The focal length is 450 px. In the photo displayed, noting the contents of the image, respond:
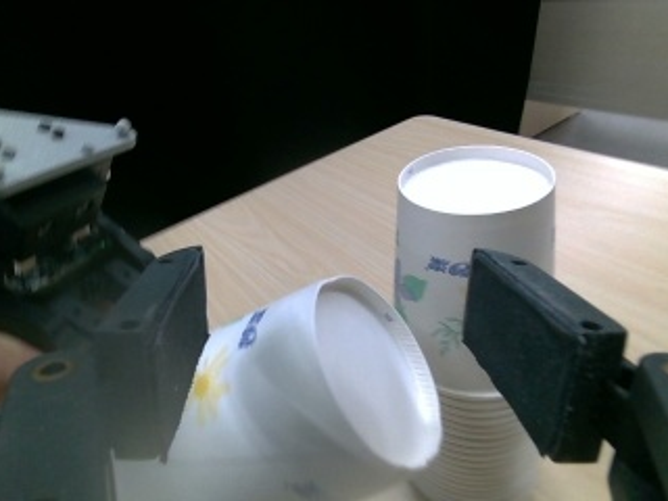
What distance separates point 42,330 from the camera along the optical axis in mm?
168

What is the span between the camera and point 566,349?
73 millimetres

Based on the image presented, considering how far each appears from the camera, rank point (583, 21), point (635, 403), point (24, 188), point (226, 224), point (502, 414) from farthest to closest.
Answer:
point (583, 21) > point (226, 224) > point (502, 414) > point (24, 188) > point (635, 403)

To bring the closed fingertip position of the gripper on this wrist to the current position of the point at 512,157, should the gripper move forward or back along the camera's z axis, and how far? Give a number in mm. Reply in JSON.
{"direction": "forward", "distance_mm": 64}

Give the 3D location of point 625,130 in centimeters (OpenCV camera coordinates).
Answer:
(113.2, -47.0, 186.5)

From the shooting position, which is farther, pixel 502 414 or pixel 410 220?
pixel 502 414

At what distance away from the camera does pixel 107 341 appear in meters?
0.064

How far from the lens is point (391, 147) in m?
0.644

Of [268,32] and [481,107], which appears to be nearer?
[268,32]

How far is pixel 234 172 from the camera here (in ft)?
3.021

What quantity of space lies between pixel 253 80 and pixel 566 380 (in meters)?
0.886

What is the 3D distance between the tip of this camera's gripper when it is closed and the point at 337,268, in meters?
0.323

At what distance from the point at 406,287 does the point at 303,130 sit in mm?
851

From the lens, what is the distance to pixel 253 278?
0.444 metres

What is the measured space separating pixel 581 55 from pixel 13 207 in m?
1.833

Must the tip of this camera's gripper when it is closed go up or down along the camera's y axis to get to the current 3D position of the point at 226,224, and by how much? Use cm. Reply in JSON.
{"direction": "up", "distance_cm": 4.0}

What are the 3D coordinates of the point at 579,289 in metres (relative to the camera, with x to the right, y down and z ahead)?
(0.187, 0.030, 0.364)

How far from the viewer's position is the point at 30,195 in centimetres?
15.9

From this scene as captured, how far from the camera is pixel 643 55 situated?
144.1cm

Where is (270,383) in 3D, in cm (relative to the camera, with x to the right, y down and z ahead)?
(-1.6, 3.3, 11.3)

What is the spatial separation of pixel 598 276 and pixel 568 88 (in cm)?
155.8

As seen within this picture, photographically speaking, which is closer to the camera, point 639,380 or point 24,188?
point 639,380

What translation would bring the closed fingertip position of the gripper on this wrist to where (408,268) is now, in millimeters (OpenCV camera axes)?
(28, -2, 62)

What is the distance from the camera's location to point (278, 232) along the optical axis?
1.656 feet

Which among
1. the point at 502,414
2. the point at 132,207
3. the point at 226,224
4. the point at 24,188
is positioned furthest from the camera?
the point at 132,207

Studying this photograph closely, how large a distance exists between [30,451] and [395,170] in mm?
562

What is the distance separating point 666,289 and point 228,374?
0.356 metres
